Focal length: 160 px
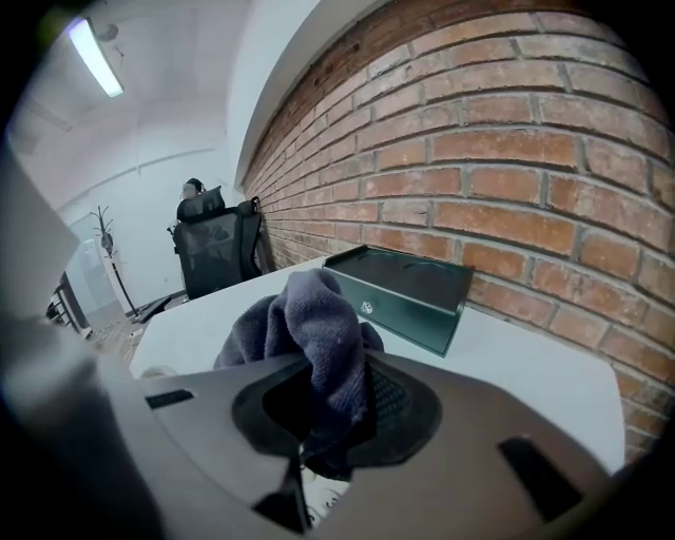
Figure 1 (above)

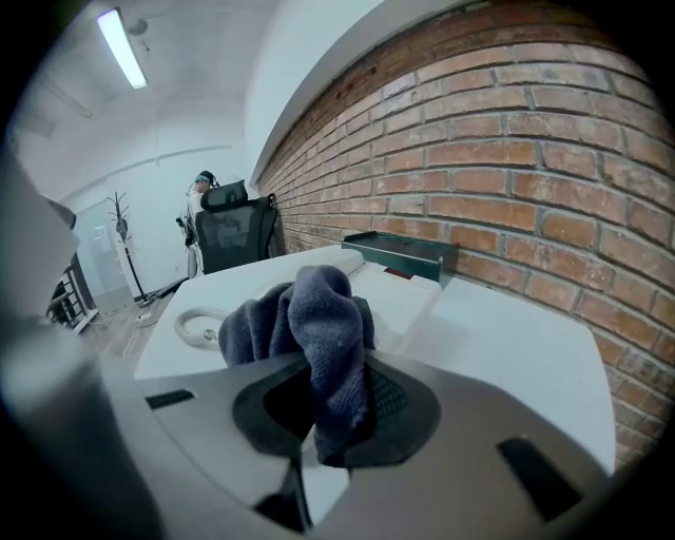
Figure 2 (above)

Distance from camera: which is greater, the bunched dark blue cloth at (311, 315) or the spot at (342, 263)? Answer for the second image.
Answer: spot at (342, 263)
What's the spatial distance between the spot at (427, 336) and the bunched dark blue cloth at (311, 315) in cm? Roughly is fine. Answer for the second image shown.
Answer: 18
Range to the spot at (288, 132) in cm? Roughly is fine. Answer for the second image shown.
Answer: 85
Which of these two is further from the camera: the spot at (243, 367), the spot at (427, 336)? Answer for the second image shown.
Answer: spot at (427, 336)
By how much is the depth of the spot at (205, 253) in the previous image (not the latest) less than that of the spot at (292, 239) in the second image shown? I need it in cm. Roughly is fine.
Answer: 49
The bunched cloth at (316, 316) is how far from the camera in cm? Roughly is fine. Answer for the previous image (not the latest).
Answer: 8
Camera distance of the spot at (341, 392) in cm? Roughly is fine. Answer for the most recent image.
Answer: 7
